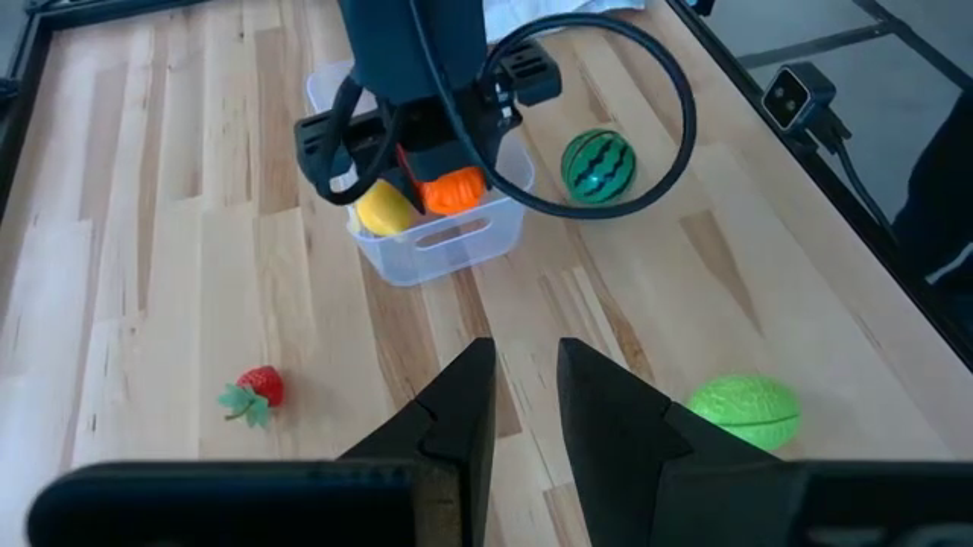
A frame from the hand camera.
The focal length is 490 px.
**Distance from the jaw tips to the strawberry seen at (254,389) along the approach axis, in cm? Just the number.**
19.1

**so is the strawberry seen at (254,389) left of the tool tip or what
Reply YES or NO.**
YES

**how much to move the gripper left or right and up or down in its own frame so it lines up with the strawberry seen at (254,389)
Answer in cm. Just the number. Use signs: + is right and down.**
(-17.2, 13.0)

